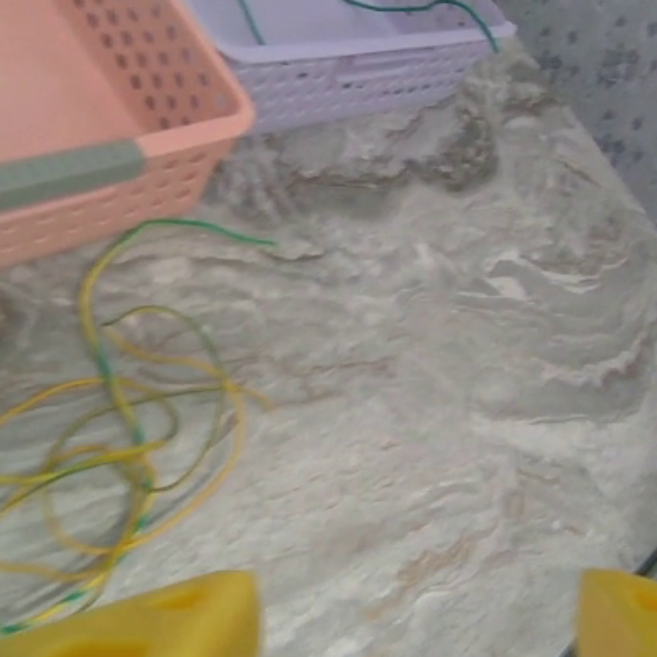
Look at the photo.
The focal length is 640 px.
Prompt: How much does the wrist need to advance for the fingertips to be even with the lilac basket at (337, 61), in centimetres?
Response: 34 centimetres.

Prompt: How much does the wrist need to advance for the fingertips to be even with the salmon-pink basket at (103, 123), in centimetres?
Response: 31 centimetres.

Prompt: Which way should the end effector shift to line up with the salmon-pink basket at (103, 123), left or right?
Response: Left.

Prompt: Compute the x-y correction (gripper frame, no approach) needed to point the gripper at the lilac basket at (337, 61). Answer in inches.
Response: Left by 2 inches / up by 3 inches.

